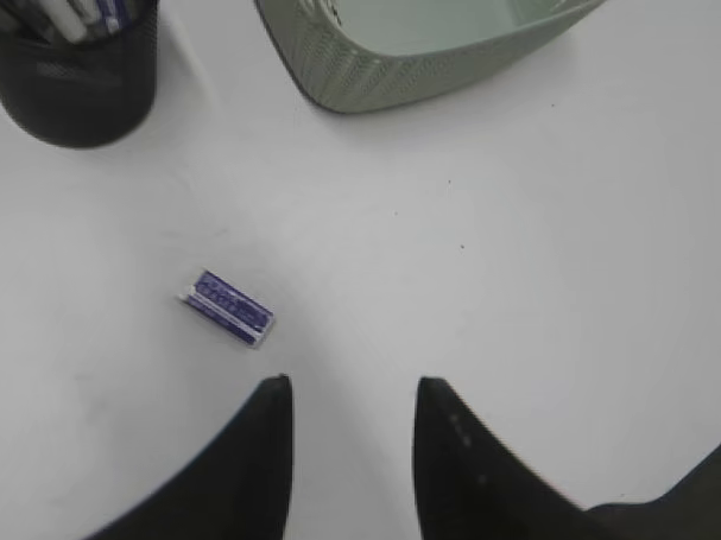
<question>Which way, and how far, should the hand shift sideways to be centered on the eraser @ 228,309?
A. left: 6 cm
B. right: 6 cm</question>
<answer>A</answer>
<question>Distance from the jaw tips to the eraser @ 228,309 along the approach axis?
A. 24 cm
B. 33 cm
C. 12 cm
D. 17 cm</question>
<answer>D</answer>
